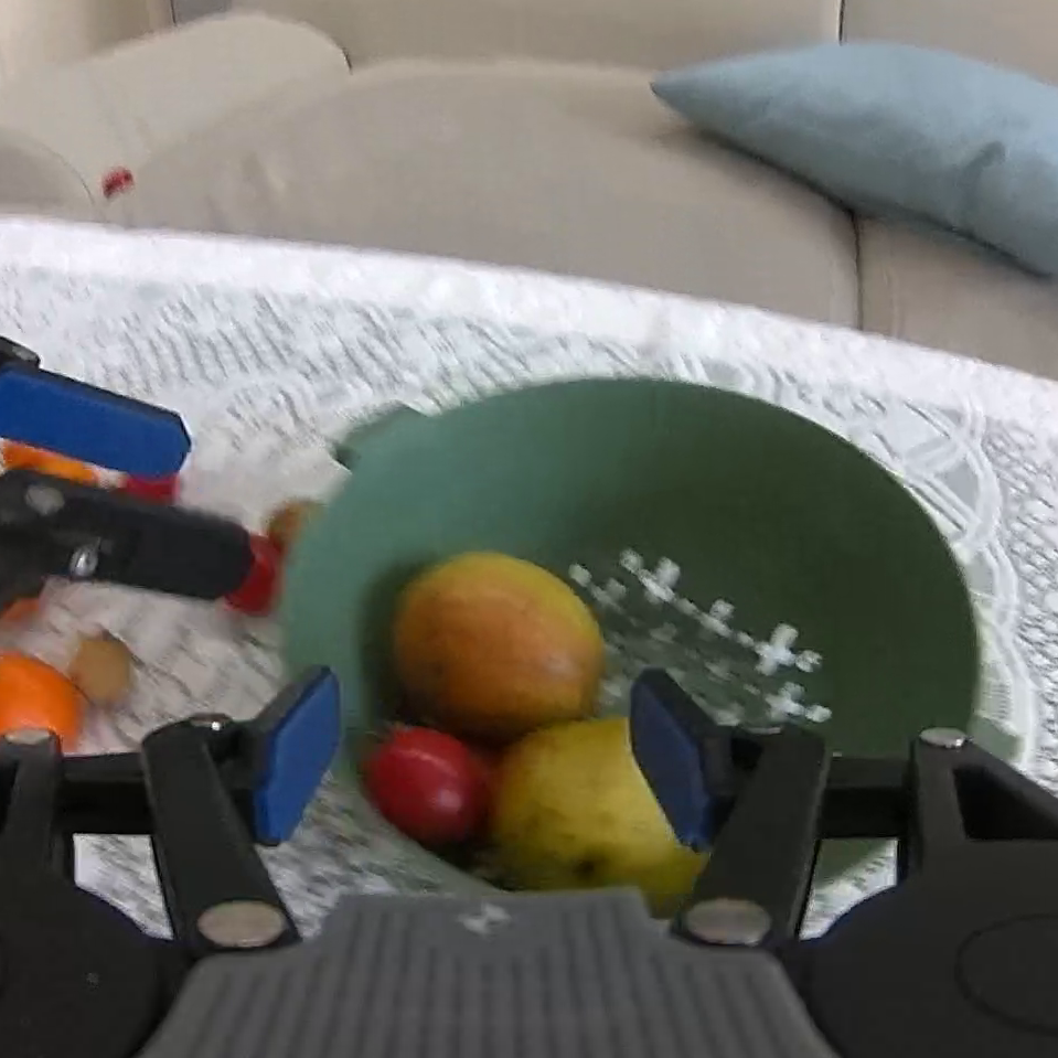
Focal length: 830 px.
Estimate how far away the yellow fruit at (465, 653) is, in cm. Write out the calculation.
Physical span ≈ 6.4 cm
Edges: (397, 674), (592, 615)
Span in pixels = √((592 - 397)² + (674 - 615)²) = 204 px
Distance = focal length × physical span / span in pixels = 830 × 6.4 / 204 = 26.0 cm
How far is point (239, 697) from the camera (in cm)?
29.3
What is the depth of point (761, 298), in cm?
55.5
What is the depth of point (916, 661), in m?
0.227
